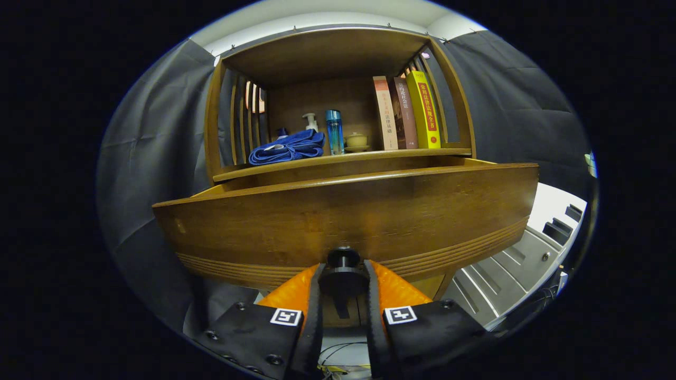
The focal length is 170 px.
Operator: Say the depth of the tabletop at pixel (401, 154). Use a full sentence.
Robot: From the lens, the tabletop at pixel (401, 154) is about 28.1 centimeters away.
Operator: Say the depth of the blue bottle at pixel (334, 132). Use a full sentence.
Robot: The z-distance from the camera to the blue bottle at pixel (334, 132) is 56.0 centimeters.
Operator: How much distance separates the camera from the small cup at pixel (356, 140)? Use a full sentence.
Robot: The z-distance from the camera to the small cup at pixel (356, 140) is 53.6 centimeters.
